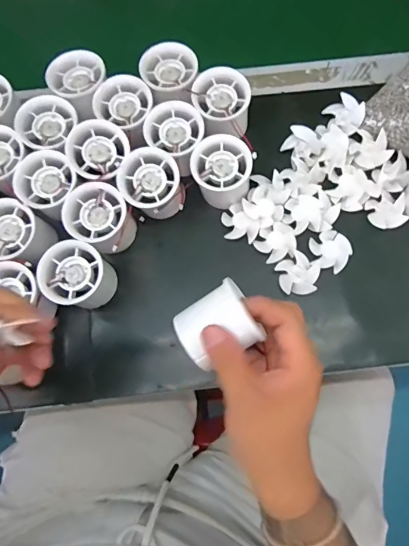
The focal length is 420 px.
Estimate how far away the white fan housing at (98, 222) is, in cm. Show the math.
Edge pixels: (60, 217), (135, 218)
Physical size ~ 7.2 cm
Size in pixels = sqrt((135 - 60)**2 + (218 - 217)**2) = 75 px
Depth = focal length * physical size / size in pixels = 420 * 7.2 / 75 = 40.3 cm
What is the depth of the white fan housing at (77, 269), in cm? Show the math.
Edge pixels: (36, 275), (117, 275)
Physical size ~ 7.8 cm
Size in pixels = 117 - 36 = 81 px
Depth = focal length * physical size / size in pixels = 420 * 7.8 / 81 = 40.4 cm
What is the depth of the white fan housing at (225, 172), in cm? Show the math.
Edge pixels: (221, 134), (221, 210)
Physical size ~ 7.5 cm
Size in pixels = 210 - 134 = 76 px
Depth = focal length * physical size / size in pixels = 420 * 7.5 / 76 = 41.4 cm
